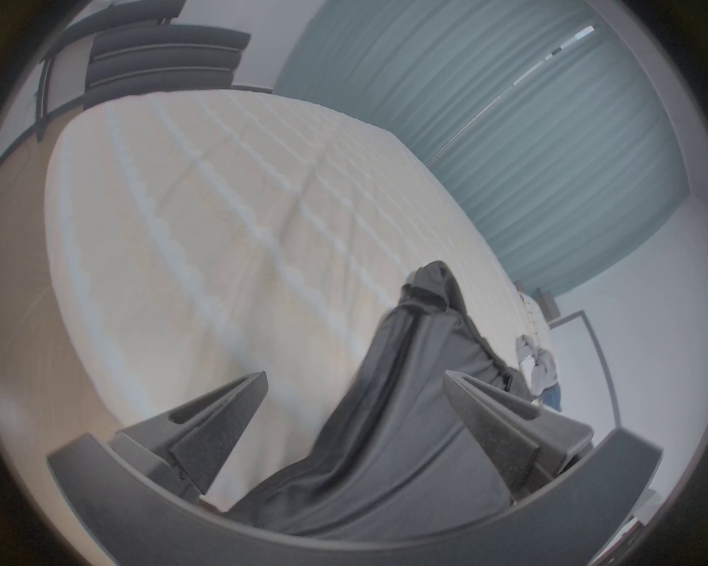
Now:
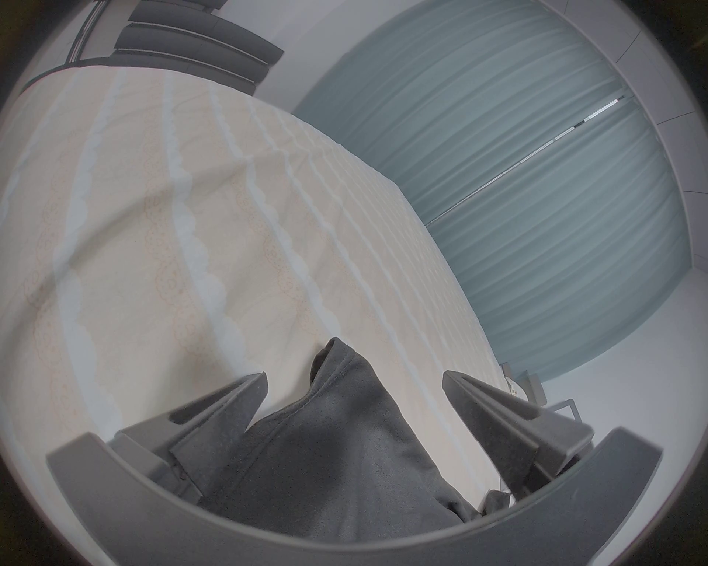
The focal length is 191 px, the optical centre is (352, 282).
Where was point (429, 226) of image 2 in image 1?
[430, 163]
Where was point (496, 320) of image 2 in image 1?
[504, 240]
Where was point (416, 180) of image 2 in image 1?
[410, 123]
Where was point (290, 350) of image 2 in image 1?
[379, 221]
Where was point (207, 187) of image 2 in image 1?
[321, 162]
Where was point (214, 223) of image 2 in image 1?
[334, 177]
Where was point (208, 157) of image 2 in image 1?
[308, 146]
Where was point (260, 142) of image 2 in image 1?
[316, 130]
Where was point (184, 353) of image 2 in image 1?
[351, 218]
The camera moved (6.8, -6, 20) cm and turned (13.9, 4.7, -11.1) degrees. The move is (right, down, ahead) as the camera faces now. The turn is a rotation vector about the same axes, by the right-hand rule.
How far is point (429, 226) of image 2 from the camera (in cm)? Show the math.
In image 1: (430, 163)
Lens distortion: too large to triangulate
Depth by eye ≈ 125.0 cm
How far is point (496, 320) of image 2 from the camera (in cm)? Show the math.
In image 1: (504, 240)
Lens distortion: too large to triangulate
Depth by eye ≈ 120.3 cm
